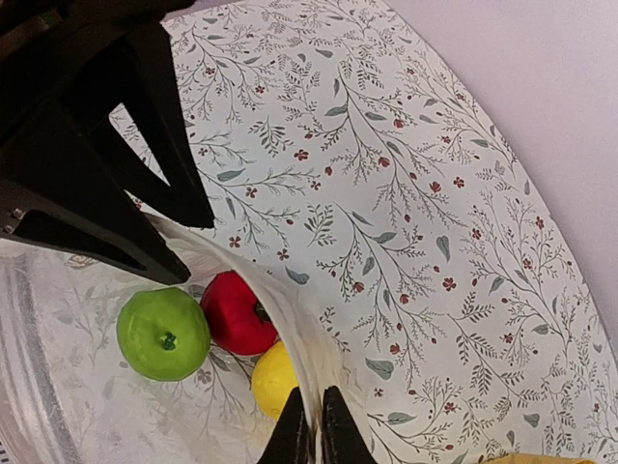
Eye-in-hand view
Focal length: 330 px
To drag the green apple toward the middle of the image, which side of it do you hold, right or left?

Right.

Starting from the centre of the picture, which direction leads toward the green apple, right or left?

Left.

